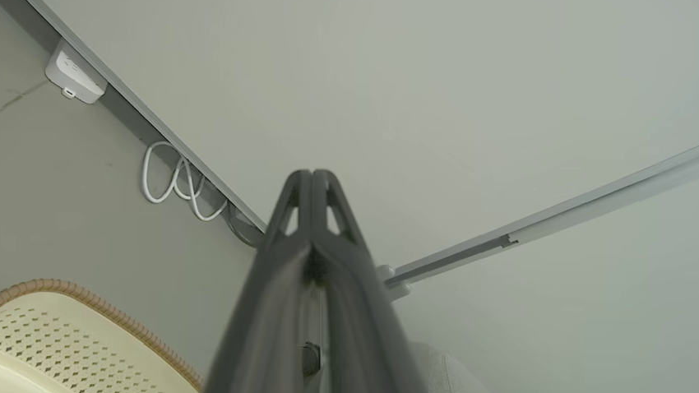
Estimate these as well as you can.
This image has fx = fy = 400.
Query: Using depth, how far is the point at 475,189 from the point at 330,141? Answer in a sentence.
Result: In the real scene, the point at 475,189 and the point at 330,141 are separated by 29.8 cm, point to point.
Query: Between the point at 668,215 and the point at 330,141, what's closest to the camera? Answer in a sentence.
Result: Measured from the camera, the closer of the point at 668,215 and the point at 330,141 is the point at 330,141.
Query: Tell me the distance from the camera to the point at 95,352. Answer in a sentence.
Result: The camera sees the point at 95,352 at a depth of 43.2 cm.
